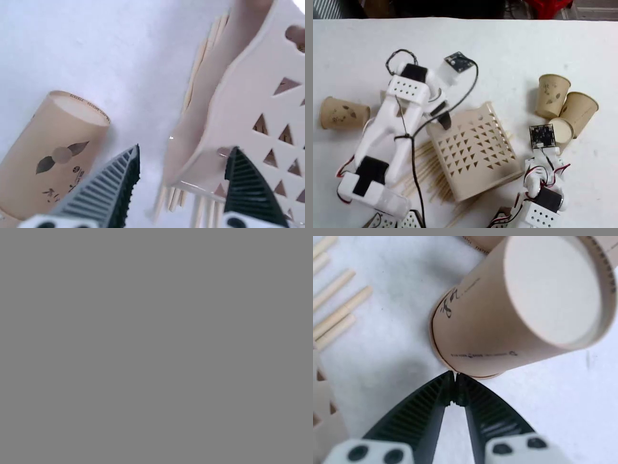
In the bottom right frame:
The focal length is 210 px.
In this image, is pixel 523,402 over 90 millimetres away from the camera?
Yes

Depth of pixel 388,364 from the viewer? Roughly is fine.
131 millimetres

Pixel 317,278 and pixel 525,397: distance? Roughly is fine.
156 millimetres

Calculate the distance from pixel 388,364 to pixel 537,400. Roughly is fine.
107 millimetres

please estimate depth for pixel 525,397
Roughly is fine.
156 millimetres

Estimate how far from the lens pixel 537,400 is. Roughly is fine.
159 millimetres

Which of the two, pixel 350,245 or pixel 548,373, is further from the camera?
Pixel 548,373

